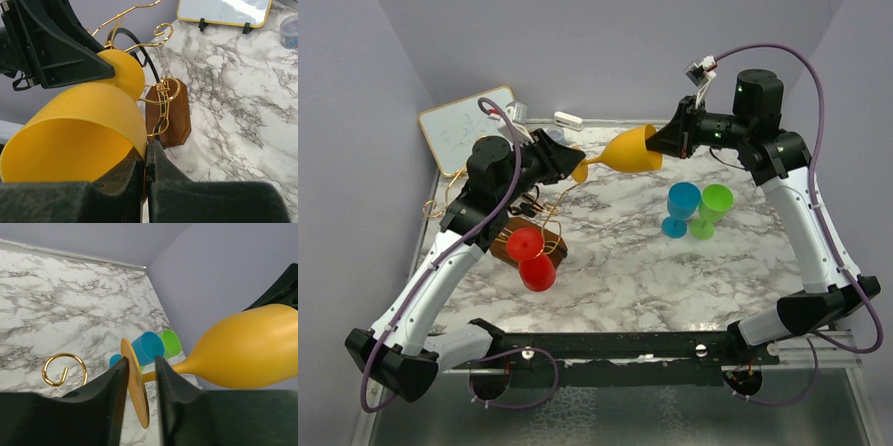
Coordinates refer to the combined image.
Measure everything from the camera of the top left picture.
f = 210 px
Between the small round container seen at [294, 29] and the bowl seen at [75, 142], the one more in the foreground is the bowl.
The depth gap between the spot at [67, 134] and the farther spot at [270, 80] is thirty-seven centimetres.
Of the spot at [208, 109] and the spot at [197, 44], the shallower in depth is the spot at [208, 109].
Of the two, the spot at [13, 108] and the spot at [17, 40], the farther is the spot at [13, 108].
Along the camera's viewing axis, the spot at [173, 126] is fifty-nine centimetres out.
